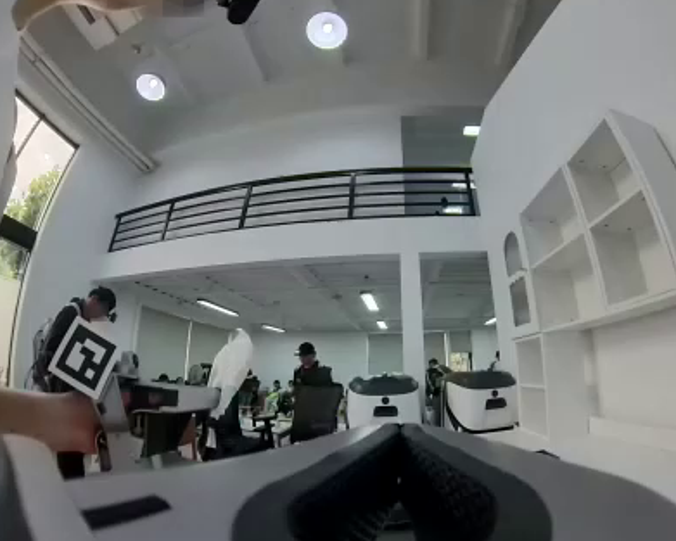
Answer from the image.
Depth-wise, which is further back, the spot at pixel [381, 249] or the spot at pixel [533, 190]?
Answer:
The spot at pixel [381, 249]
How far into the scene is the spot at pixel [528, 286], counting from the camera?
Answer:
1.01 m
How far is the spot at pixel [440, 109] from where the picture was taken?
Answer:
3.53 m
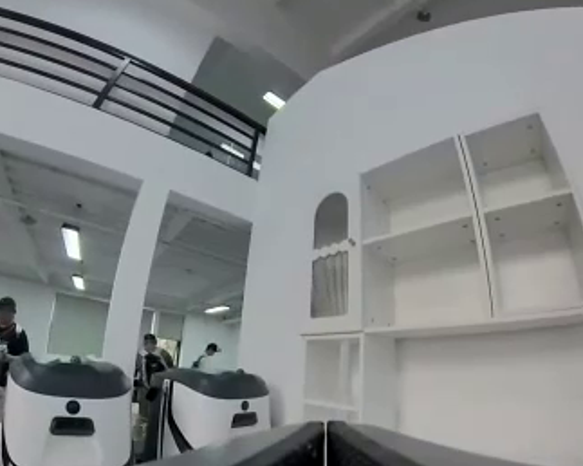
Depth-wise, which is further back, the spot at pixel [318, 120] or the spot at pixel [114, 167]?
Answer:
The spot at pixel [318, 120]
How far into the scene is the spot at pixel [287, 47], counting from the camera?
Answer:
3.73 m
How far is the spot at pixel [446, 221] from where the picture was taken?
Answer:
0.75 m
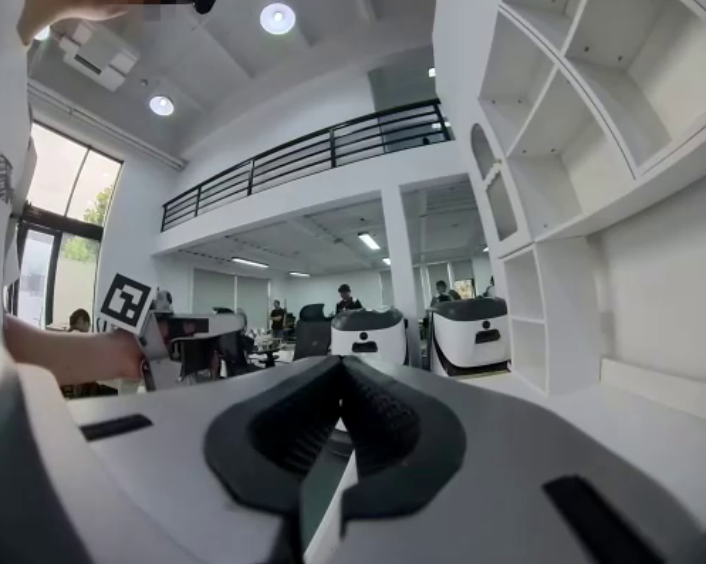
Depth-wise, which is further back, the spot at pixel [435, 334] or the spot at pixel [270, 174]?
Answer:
The spot at pixel [270, 174]
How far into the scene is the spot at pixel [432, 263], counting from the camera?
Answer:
5.28 m
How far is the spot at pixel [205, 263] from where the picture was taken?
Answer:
4.87 m
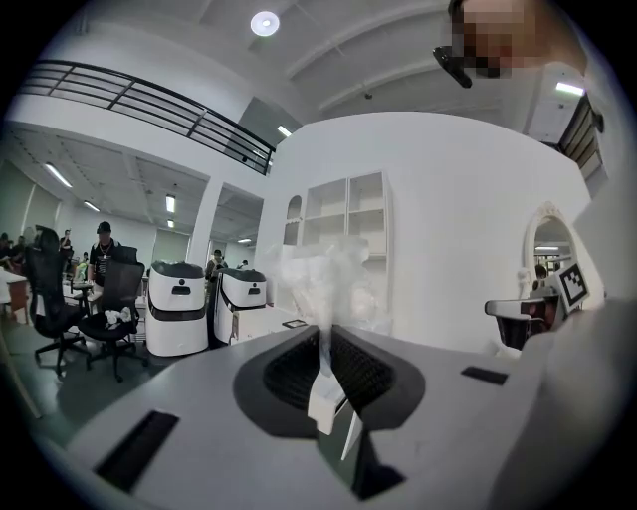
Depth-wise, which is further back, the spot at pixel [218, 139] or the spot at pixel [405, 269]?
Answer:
The spot at pixel [218, 139]
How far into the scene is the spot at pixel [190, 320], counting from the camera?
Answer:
1.01 m
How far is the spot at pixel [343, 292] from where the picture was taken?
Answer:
0.11 m
